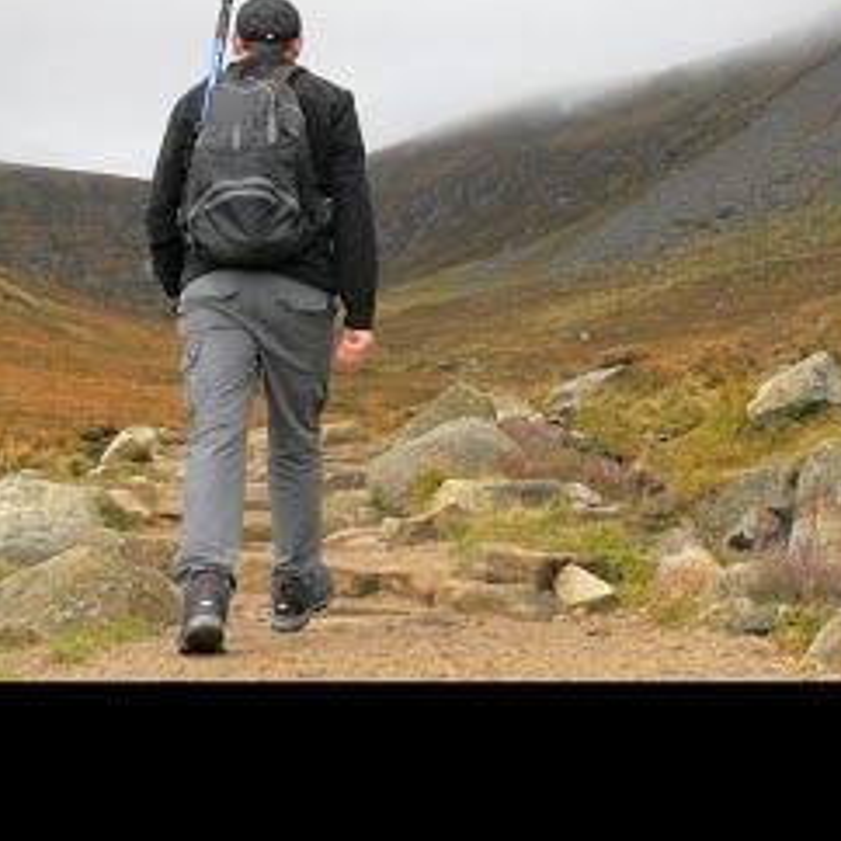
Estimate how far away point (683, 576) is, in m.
8.047
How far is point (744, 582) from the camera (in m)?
7.402
